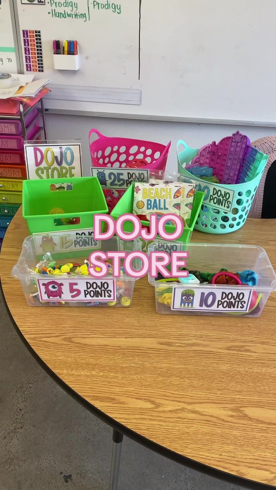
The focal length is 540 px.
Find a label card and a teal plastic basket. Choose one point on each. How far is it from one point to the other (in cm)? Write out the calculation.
Label card: pixel (210, 299), depth ~ 138.6 cm
Teal plastic basket: pixel (222, 196), depth ~ 166.1 cm
Gap in the image plane ~ 29.9 cm
Depth gap = 166.1 - 138.6 = 27.5 cm
Total distance = sqrt(gap in the image plane**2 + depth gap**2) = sqrt(29.9**2 + 27.5**2) = 40.6 cm
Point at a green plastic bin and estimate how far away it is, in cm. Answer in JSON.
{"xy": [170, 229], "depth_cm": 153.4}
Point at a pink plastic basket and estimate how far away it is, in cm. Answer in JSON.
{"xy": [126, 158], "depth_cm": 199.9}
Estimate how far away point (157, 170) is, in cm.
175.8
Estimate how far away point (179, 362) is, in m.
1.30
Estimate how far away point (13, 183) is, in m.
2.59
